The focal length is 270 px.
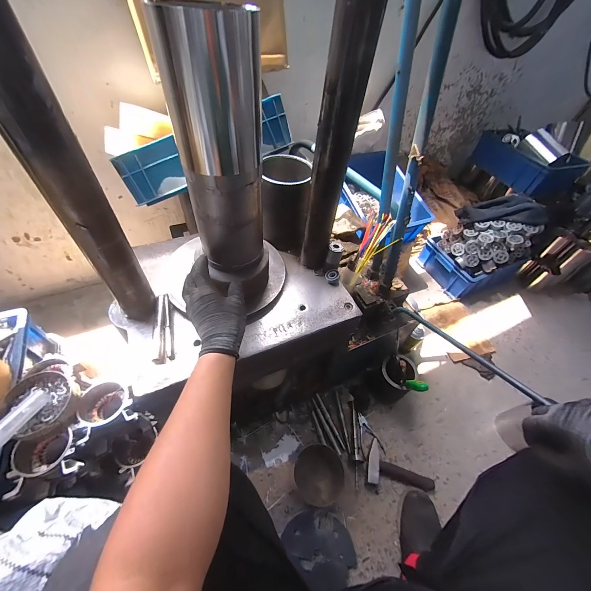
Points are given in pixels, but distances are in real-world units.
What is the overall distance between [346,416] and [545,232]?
3.924ft

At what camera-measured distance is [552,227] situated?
1.190 metres

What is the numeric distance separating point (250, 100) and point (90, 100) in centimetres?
65.8

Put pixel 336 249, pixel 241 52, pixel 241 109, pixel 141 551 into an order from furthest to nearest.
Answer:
1. pixel 336 249
2. pixel 241 109
3. pixel 241 52
4. pixel 141 551

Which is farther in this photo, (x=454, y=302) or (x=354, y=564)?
(x=454, y=302)

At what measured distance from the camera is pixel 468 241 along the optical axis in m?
1.120

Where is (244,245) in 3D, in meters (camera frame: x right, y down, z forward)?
(-0.097, -0.095, 0.505)

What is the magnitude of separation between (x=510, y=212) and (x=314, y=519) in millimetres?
1240

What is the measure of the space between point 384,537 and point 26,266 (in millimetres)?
1375

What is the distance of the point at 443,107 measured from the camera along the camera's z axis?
124.6 cm

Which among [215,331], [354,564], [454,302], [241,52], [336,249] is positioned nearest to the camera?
[241,52]

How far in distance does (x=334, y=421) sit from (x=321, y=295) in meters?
0.469

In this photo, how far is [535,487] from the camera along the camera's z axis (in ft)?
1.266

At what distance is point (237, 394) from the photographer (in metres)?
0.845

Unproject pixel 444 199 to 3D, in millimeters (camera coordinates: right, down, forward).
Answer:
(753, -491, 1370)

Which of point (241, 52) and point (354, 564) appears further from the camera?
point (354, 564)

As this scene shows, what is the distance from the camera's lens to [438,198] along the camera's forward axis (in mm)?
1383

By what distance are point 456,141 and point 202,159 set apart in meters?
1.598

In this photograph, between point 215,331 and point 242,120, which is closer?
point 242,120

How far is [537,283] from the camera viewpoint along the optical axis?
1.255 metres

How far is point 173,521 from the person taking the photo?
10.61 inches

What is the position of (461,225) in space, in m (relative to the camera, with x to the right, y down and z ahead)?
(0.703, -0.299, 1.148)

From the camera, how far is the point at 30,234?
86.5cm
